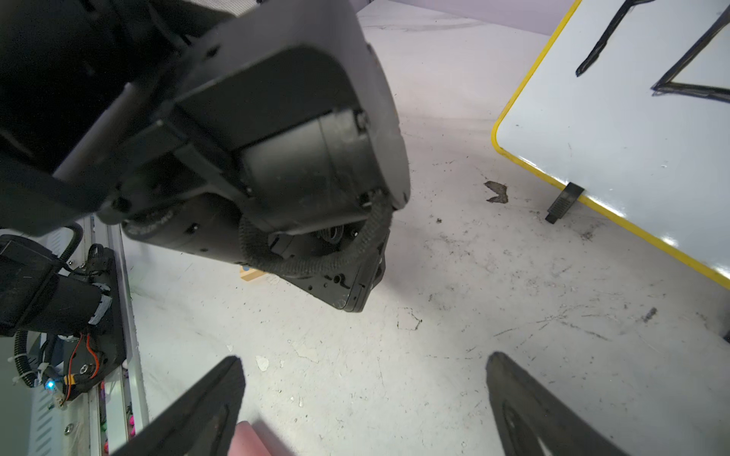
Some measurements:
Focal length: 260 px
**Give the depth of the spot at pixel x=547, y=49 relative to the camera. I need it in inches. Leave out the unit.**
10.4

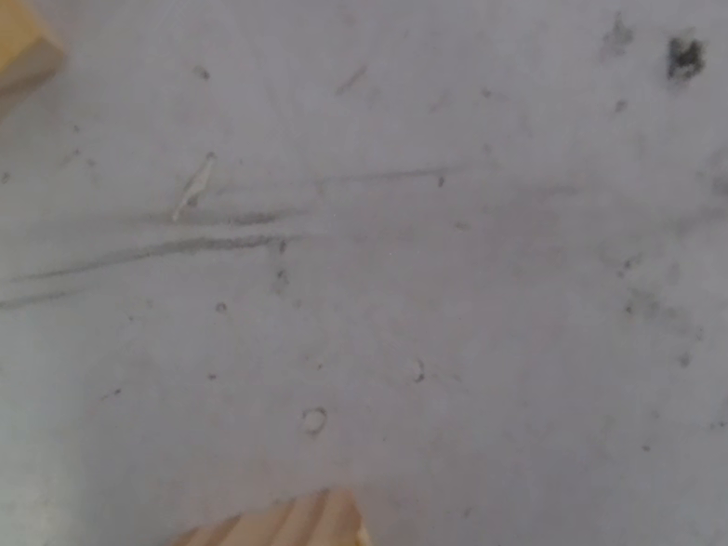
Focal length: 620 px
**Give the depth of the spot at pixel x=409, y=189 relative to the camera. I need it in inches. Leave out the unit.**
3.7

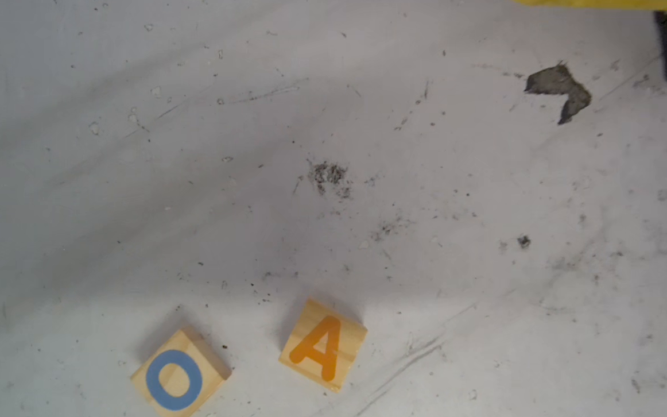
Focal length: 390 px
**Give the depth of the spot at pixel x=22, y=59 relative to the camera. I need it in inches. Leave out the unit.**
7.7

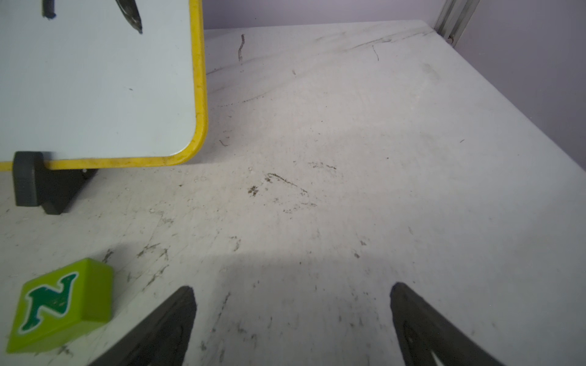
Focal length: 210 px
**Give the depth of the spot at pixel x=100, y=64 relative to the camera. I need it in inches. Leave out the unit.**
4.9

